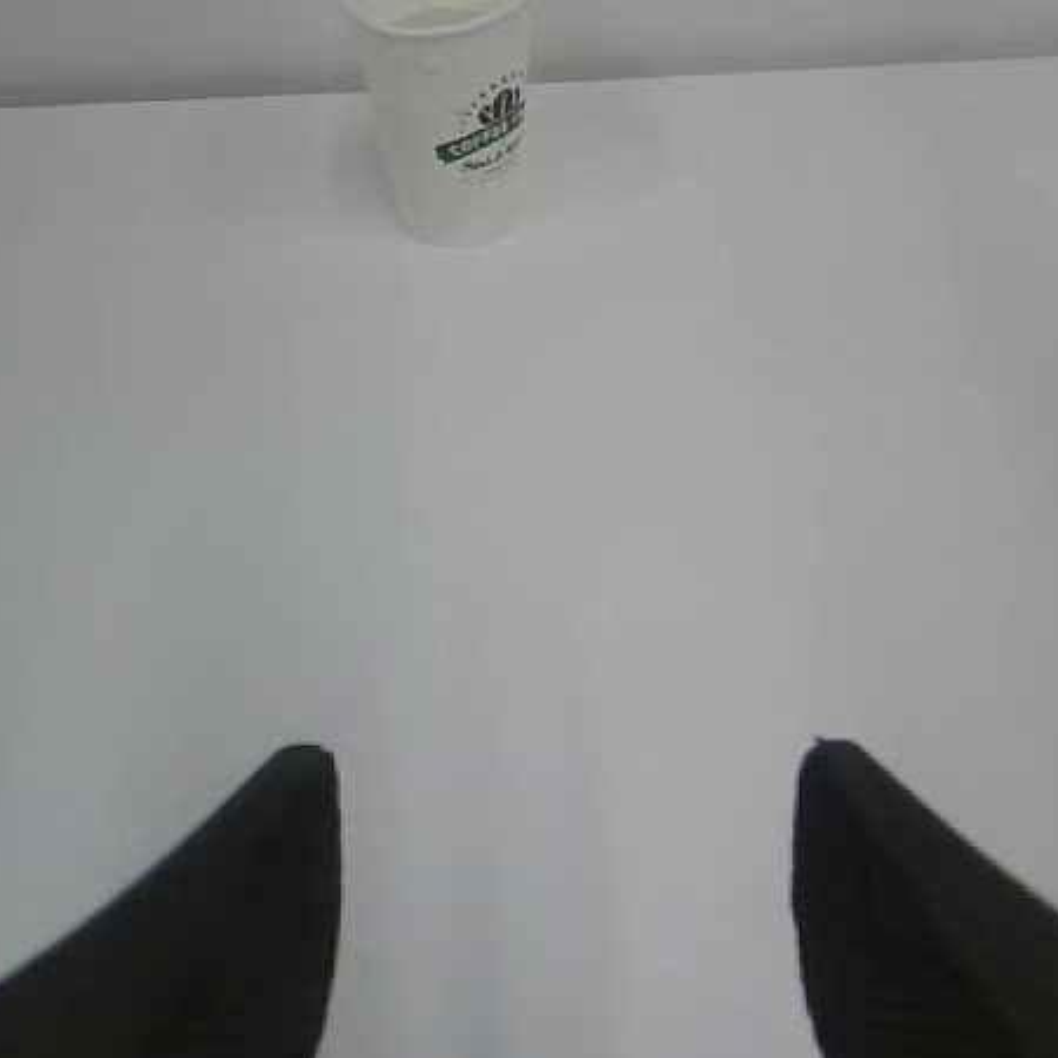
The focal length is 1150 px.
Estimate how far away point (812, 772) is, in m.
0.112
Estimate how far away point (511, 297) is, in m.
0.530
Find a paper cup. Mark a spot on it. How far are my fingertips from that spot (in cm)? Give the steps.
Where the fingertips would meet: pixel (567, 830), depth ≈ 12.0 cm
Paper cup: pixel (454, 130), depth ≈ 49.1 cm
Forward = object depth − fingertip depth = 49.1 − 12.0 = 37.1 cm
Right of the fingertips ≈ -4.1 cm
Down from the fingertips ≈ -19.9 cm
Straight-line distance = √(forward² + right² + down²) = √(37.1² + (-4.1)² + (-19.9)²) = 42.3 cm
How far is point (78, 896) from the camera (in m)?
0.353
